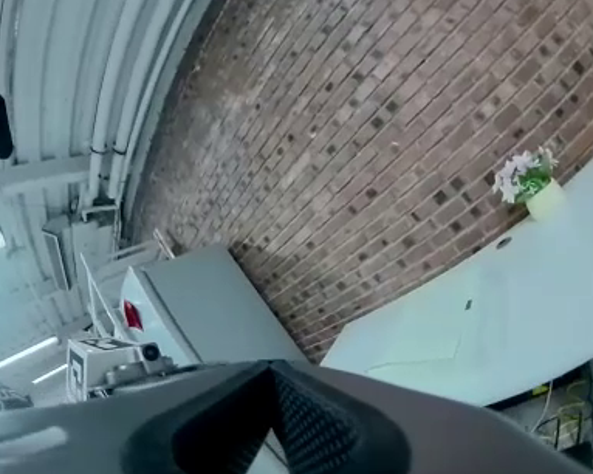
(1) Estimate the distance between the camera and the folder seen at <423, 343>. [m]
Solution: roughly 0.515 m
(2) Give the depth of the spot at pixel <425, 268> relative to the camera. [m]
Solution: roughly 0.853 m
(3) Which is at a greater distance from the camera, the spot at pixel <318, 295> or the spot at pixel <313, 58>?
Solution: the spot at pixel <318, 295>
